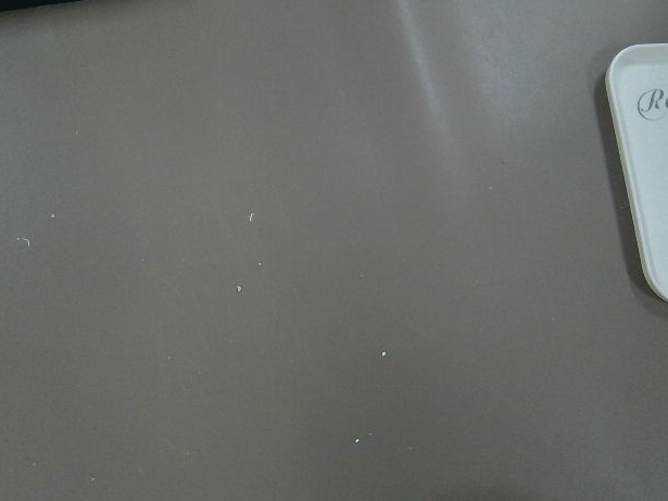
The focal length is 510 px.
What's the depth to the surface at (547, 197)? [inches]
I'd say 15.9 in.
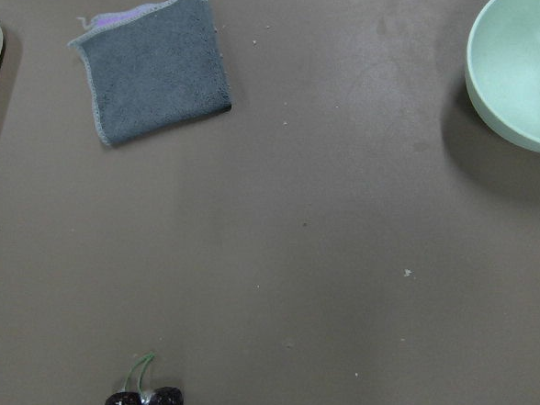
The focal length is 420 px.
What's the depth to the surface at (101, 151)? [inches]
I'd say 15.2 in.
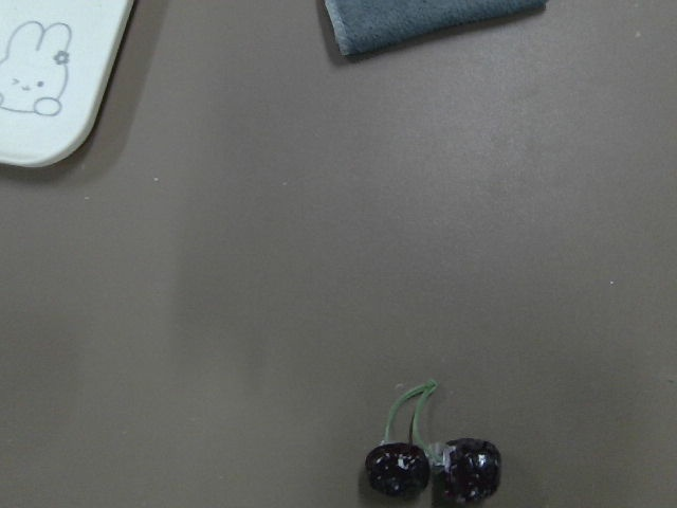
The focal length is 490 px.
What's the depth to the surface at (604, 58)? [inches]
I'd say 10.5 in.
